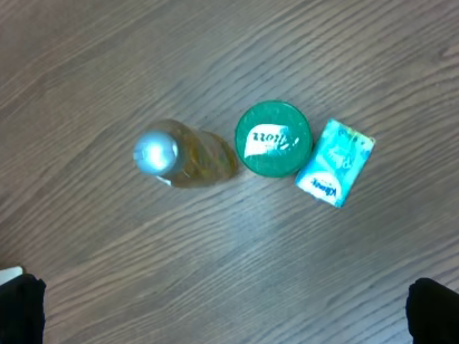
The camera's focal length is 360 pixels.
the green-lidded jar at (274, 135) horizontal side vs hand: right
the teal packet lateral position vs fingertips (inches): right 3.5
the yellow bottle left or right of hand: left
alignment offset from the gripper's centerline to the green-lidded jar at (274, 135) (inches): right 1.2, then down 1.2
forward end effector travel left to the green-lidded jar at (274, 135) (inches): 8.2
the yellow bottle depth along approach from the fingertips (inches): 6.0
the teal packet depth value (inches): 13.7
